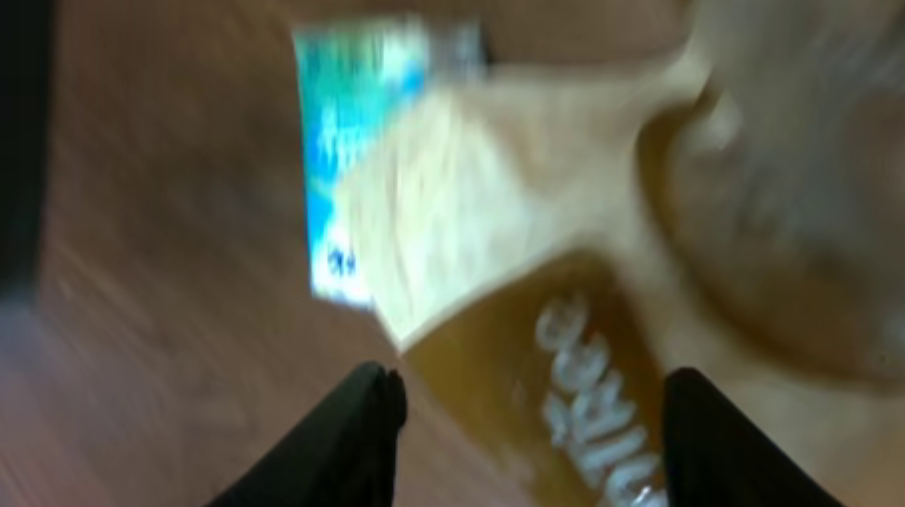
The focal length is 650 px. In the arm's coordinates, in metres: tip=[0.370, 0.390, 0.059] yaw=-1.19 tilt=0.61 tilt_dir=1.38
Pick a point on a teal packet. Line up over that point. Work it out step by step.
Teal packet: at (372, 60)
Going straight down, the gripper lands at: (592, 360)
Error right in the picture ≈ -0.073 m
Error up in the picture ≈ 0.052 m
Picture right, in the arm's axes = (cos(yaw), sin(yaw)) = (cos(-1.19), sin(-1.19)) = (0.372, -0.928)
Picture up, in the arm's axes = (-sin(yaw), cos(yaw)) = (0.928, 0.372)
Move = error right × picture right + error up × picture up = -0.073 × (0.372, -0.928) + 0.052 × (0.928, 0.372) = (0.021, 0.087) m
Goal = tip + move = (0.370, 0.390) + (0.021, 0.087) = (0.391, 0.477) m
Distance to move = √(0.021² + 0.087²) = 0.089 m
Already lined up (within 0.02 m)? 0.089 ≥ 0.02, so no
